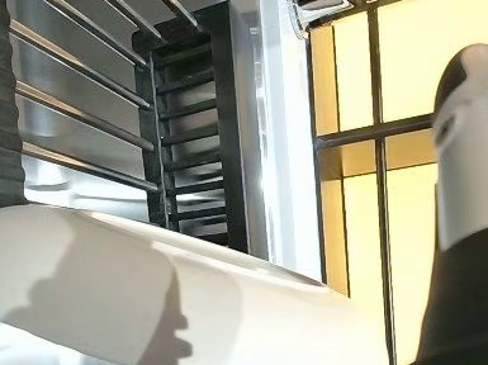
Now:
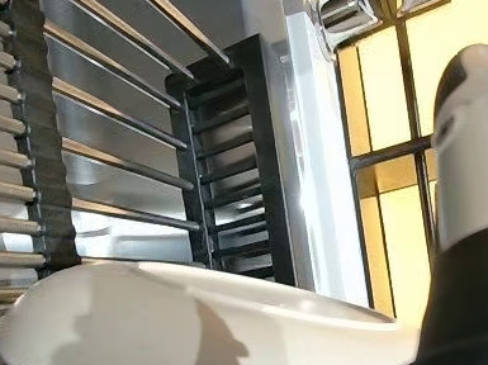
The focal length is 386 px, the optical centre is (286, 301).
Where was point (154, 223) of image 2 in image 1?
[111, 180]
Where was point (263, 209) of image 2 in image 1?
[221, 178]
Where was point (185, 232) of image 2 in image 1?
[143, 193]
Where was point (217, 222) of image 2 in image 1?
[176, 185]
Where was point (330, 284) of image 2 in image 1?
[282, 256]
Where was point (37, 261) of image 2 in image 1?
out of view
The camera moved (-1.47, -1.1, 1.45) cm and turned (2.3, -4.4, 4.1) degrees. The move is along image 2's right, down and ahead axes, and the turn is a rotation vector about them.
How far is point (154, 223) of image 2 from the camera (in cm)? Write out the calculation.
Match in image 1: (111, 180)
Lens distortion: small
Without the rotation = (111, 180) rotated by (-2.3, 4.4, -4.1) degrees = (140, 211)
Shift in x = 140 - 154 = -14 px
Pixels from centre = 140 - 286 = -146 px
Depth = (focal length * move right - pixels from centre * move ahead) / shift = (386 * (-1.47) - (-146) * 1.45) / (-14) = (-567.42 - (-211.7)) / (-14) = -355.72 / (-14) = 25.4 cm
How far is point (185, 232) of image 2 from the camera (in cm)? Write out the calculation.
Match in image 1: (143, 193)
Lens distortion: small
Without the rotation = (143, 193) rotated by (-2.3, 4.4, -4.1) degrees = (171, 221)
Shift in x = 171 - 185 = -14 px
Pixels from centre = 171 - 286 = -115 px
Depth = (focal length * move right - pixels from centre * move ahead) / shift = (386 * (-1.47) - (-115) * 1.45) / (-14) = (-567.42 - (-166.75)) / (-14) = -400.67 / (-14) = 28.6 cm
